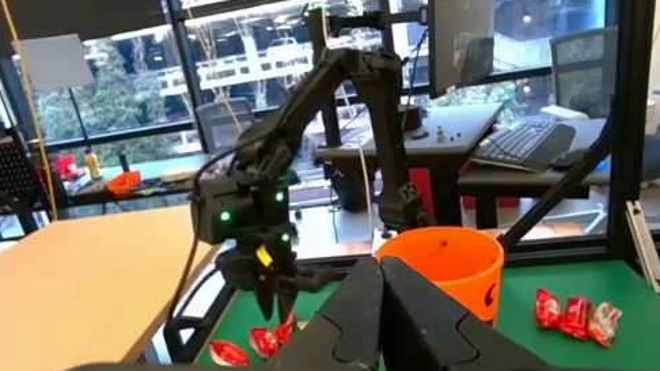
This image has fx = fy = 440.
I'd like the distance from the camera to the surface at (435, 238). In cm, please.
69.8
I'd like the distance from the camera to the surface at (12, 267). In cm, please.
113.1
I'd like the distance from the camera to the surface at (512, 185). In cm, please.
107.3
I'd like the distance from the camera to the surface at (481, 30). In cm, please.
129.2
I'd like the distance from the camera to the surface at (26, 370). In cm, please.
68.3
